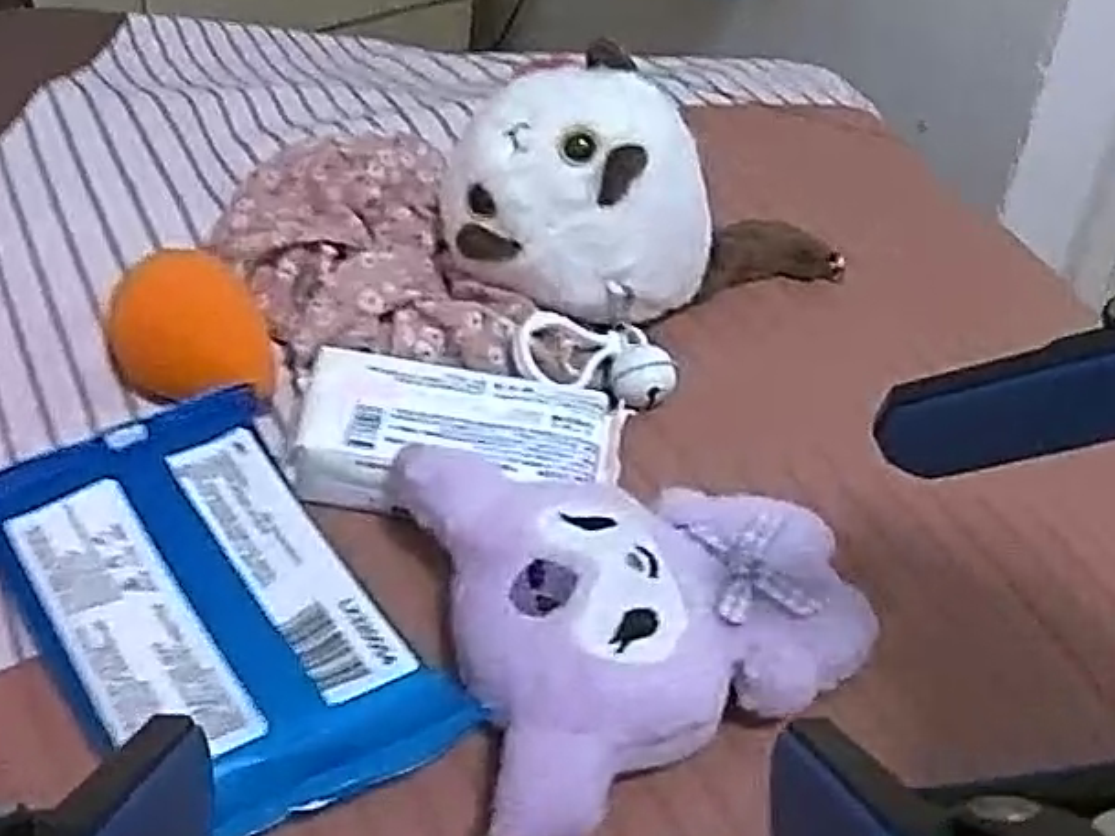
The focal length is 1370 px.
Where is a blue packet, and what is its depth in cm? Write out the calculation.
Position in the image: (207, 600)
Endpoints: (67, 701), (330, 545)
Span in the image = sqrt((330 - 67)**2 + (701 - 545)**2) = 306 px
Physical span ~ 7.0 cm
Distance from the camera = focal length * physical span / span in the image = 1370 * 7.0 / 306 = 31.3 cm
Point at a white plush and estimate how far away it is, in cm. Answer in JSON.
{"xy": [570, 194], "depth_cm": 36.9}
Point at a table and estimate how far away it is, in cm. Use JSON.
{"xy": [1104, 578], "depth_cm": 35.7}
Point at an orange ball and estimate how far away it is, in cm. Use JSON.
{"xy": [185, 322], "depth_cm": 35.8}
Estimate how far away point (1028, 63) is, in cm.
74.9
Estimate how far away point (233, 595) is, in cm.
30.3
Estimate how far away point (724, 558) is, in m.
0.308
